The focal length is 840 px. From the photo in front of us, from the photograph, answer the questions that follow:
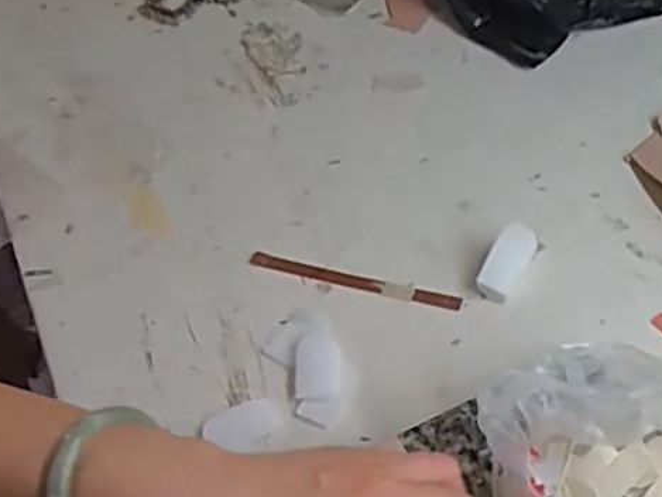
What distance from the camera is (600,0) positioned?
654 mm

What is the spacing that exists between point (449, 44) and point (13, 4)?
369 mm

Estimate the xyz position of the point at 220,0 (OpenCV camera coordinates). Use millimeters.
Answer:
(-86, -196, 712)

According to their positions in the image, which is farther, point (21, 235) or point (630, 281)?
point (21, 235)

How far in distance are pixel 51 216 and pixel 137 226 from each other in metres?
0.062

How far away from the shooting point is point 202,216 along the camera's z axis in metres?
0.584

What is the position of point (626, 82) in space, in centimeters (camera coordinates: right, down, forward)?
(21.5, -12.0, 61.1)

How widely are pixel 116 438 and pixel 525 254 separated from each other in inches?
10.78

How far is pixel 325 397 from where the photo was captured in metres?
0.484

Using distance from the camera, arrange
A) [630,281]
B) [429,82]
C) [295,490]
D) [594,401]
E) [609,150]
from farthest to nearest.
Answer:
[429,82]
[609,150]
[630,281]
[594,401]
[295,490]

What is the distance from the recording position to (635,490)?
14.92 inches

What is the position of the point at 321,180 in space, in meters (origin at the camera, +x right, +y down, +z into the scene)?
(-0.006, -0.046, 0.592)

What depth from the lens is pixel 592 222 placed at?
542 millimetres

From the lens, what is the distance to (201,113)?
642 mm

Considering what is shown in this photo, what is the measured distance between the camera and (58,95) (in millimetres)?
679

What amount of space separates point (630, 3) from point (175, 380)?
0.446 metres

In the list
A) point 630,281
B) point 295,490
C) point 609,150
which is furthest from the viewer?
point 609,150

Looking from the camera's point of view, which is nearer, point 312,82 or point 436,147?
point 436,147

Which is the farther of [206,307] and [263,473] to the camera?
[206,307]

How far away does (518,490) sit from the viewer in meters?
0.381

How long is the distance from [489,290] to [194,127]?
0.257 meters

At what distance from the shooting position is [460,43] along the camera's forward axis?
2.164 feet

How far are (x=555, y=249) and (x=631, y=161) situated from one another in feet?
0.300
